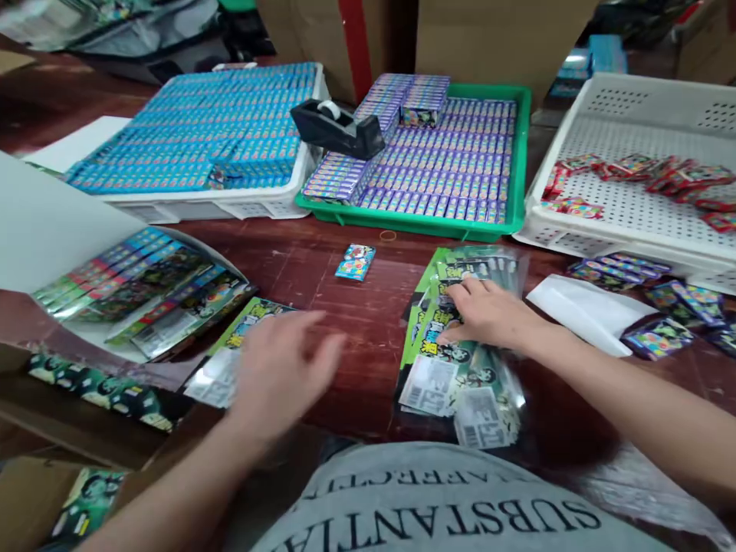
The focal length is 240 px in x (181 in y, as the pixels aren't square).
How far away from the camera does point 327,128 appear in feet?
1.326

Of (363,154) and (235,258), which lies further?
(235,258)

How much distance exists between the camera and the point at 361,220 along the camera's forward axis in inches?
17.16

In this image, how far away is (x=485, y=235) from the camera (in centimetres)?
39.1

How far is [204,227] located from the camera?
0.528 m

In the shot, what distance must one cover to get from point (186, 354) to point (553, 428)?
1.765 feet

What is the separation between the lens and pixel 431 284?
39.3cm

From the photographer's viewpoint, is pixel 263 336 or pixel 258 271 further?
pixel 258 271

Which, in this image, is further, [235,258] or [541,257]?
[235,258]

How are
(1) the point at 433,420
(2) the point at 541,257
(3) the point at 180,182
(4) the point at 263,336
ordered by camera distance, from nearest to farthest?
(4) the point at 263,336 < (1) the point at 433,420 < (2) the point at 541,257 < (3) the point at 180,182

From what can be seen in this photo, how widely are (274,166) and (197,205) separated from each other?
0.166 meters

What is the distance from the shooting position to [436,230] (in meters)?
0.403

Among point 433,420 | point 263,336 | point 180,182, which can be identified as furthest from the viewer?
point 180,182

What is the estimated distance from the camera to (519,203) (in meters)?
0.367

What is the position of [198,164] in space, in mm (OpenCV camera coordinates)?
(-301, -267, 470)

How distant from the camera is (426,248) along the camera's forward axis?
43.9 centimetres

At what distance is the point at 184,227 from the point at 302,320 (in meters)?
0.440

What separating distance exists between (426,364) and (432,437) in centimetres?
11.2

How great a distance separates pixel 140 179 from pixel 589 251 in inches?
30.57

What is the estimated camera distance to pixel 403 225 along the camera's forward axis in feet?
1.359

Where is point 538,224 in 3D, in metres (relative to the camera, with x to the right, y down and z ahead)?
(0.272, -0.108, 0.359)

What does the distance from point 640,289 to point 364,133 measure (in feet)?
1.810

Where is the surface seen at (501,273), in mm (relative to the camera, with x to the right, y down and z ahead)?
(223, -5, 385)
